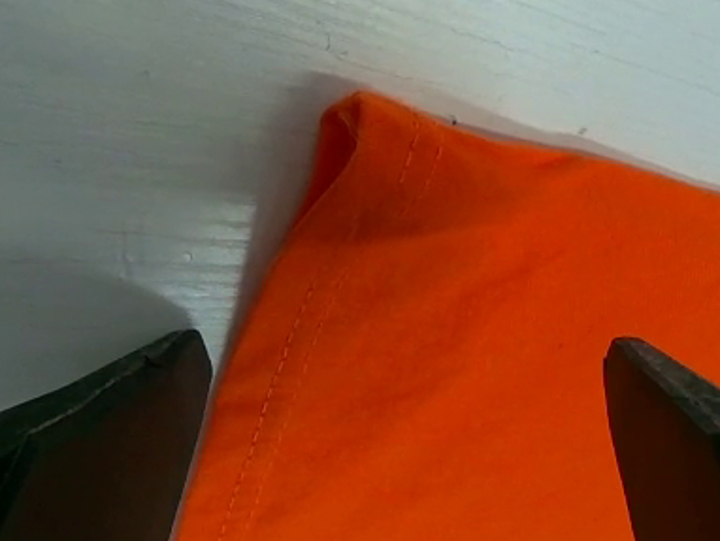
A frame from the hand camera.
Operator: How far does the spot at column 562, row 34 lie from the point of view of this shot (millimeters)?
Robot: 157 mm.
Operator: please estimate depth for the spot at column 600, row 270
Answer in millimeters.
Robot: Looks like 197 mm.
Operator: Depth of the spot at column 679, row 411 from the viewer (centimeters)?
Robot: About 10.1 cm from the camera.
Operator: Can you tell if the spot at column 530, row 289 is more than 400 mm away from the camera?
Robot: No
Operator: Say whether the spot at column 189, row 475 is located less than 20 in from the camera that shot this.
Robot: Yes
